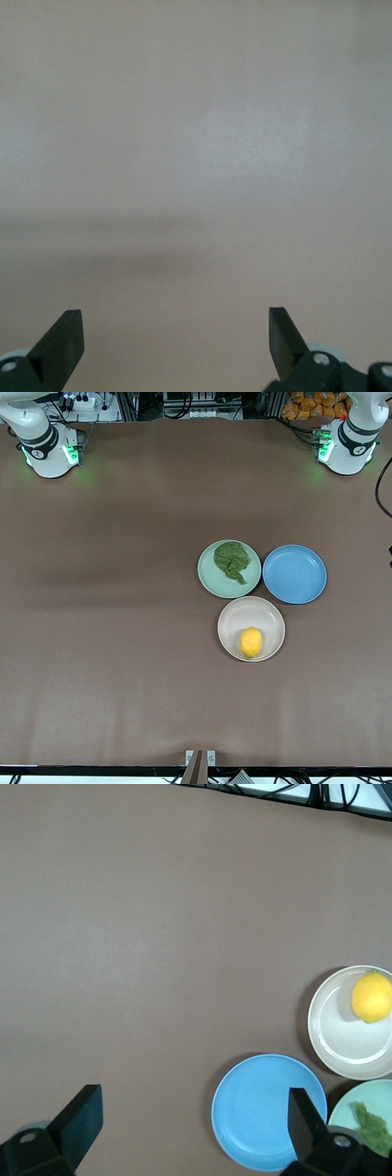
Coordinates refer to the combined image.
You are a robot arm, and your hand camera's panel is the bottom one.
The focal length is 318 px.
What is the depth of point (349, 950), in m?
0.57
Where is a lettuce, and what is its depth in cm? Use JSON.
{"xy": [376, 1128], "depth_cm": 55.0}
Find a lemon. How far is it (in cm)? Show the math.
Location: (372, 995)
Endpoints: (356, 1015), (389, 982)
Apparent size = √((389 - 356)² + (1015 - 982)²) = 47 px
Real size ≈ 7.5 cm
Distance = focal length · real size / apparent size = 318 · 7.5 / 47 = 50.7 cm
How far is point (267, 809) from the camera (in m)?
0.58
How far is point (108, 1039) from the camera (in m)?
0.55
